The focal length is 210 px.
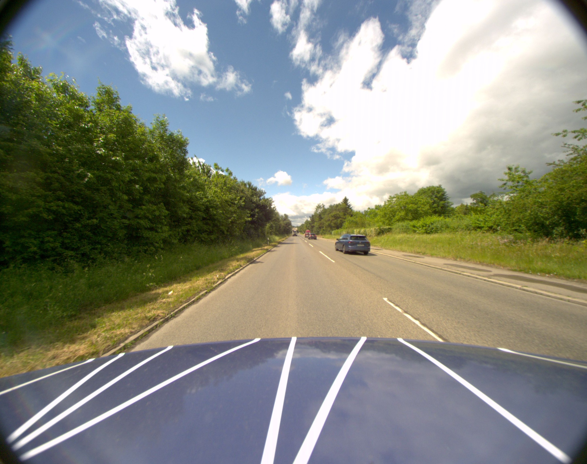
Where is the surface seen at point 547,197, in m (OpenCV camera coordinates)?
(13.24, -1.93, 10.82)

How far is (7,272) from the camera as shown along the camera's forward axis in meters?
5.88

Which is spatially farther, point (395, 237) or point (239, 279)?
point (395, 237)

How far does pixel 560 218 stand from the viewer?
412 inches

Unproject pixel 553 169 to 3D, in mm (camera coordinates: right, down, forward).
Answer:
(13480, -3384, 10737)

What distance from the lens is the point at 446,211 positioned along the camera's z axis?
58.8 meters

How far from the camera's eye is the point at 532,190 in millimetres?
11250

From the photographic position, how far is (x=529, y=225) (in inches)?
459

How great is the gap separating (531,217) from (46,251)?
66.6 ft

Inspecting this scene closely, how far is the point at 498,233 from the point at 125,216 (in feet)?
76.7

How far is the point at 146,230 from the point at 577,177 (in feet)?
65.0

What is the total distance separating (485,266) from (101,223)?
602 inches

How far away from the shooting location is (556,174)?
10.5 m

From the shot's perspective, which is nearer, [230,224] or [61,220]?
[61,220]

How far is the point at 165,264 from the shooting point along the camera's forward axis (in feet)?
29.3

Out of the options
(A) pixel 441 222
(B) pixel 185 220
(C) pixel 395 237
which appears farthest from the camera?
(C) pixel 395 237

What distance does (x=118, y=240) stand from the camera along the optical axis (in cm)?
788

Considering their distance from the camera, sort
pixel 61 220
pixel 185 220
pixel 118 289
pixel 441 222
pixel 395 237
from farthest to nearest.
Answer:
pixel 395 237
pixel 441 222
pixel 185 220
pixel 61 220
pixel 118 289

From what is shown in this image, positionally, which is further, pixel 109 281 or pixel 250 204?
pixel 250 204

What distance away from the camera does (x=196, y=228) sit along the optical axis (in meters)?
14.3

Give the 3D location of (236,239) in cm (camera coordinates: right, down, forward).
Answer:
(-646, 53, 2272)

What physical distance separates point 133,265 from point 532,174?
2027 cm

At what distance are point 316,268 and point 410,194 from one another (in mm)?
35023
